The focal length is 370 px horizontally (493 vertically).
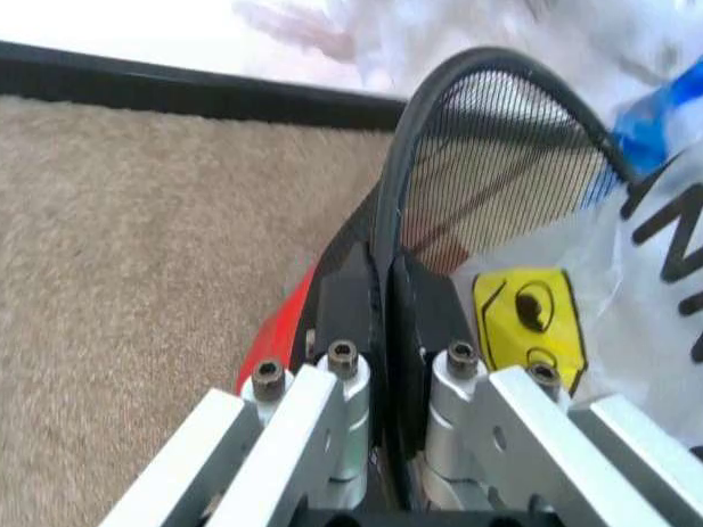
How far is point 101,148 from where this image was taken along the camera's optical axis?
1.168 ft

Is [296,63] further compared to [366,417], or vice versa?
[296,63]

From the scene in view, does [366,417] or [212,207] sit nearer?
[366,417]

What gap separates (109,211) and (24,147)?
0.080 m

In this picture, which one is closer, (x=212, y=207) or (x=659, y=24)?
(x=659, y=24)

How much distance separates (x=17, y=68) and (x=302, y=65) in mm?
249

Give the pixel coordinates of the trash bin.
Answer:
(485, 163)

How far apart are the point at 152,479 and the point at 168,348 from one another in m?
0.312

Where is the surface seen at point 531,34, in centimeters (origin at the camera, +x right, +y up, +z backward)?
(14.6, 13.9, -30.0)

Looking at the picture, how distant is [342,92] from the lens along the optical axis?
1.405 ft

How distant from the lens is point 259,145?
0.427 meters

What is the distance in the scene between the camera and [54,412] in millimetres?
295

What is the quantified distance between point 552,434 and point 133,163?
40.4cm

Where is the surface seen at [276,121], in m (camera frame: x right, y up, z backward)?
(-0.088, 0.126, -0.436)

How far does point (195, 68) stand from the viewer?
358 mm

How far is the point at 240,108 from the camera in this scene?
408mm

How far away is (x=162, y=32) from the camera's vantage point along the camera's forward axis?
319 mm

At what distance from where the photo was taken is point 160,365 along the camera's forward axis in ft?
1.099
